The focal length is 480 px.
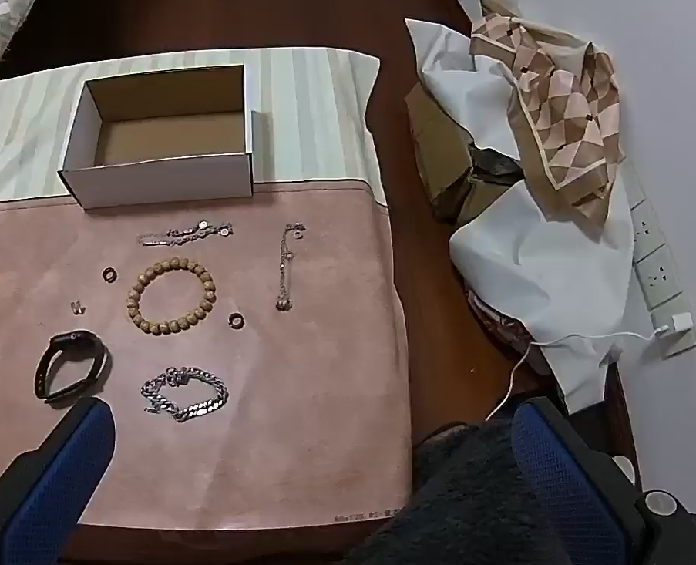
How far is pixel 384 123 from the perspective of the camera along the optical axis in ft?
3.55

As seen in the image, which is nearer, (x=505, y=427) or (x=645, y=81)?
(x=505, y=427)

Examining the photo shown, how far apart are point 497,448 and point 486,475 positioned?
0.03 meters

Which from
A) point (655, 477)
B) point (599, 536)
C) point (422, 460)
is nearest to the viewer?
point (599, 536)

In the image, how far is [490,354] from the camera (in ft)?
2.95

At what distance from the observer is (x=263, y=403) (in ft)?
1.26

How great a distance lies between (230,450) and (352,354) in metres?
0.13

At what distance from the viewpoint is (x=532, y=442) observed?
0.328 ft

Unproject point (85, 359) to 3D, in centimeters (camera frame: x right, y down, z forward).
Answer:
(-23.0, 7.1, 37.2)

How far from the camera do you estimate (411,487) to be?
1.241 feet

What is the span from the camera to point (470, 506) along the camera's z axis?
29.9 centimetres

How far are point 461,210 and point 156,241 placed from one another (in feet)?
2.20

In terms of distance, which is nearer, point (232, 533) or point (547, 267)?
point (232, 533)

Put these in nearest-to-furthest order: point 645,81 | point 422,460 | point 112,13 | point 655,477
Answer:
point 422,460 → point 645,81 → point 655,477 → point 112,13

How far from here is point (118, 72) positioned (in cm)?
49.5

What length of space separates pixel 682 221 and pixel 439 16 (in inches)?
40.05

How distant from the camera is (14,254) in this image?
1.297ft

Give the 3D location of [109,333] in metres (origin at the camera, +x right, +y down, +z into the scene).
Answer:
(-0.212, 0.047, 0.385)

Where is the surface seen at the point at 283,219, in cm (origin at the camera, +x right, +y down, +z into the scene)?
(-6.2, -6.1, 45.2)

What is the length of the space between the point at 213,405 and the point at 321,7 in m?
1.26

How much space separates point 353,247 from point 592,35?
27.93 inches

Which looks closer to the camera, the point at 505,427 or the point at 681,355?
the point at 505,427

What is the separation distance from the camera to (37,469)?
7.1 centimetres
